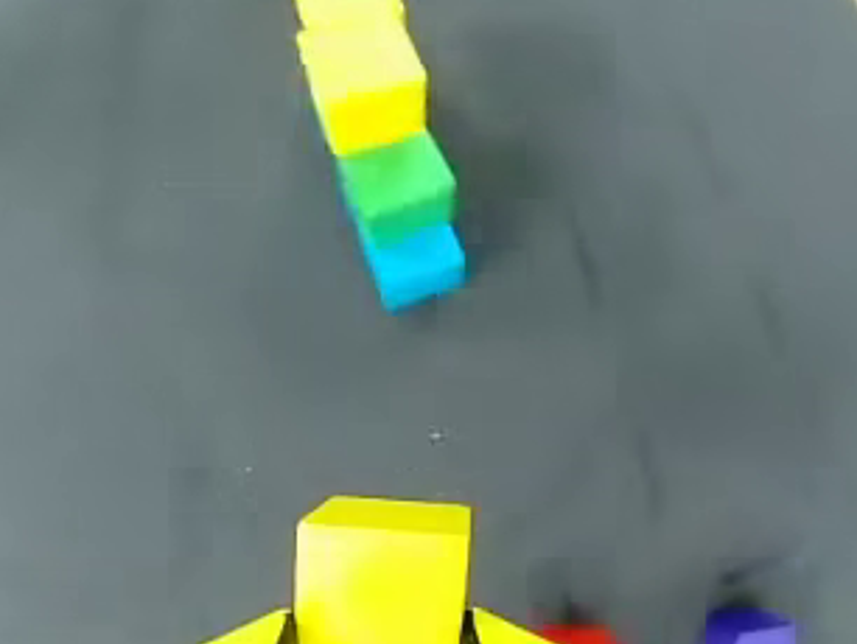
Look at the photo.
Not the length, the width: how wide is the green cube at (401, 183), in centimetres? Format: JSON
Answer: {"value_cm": 3.2}
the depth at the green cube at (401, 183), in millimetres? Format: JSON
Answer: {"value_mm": 175}
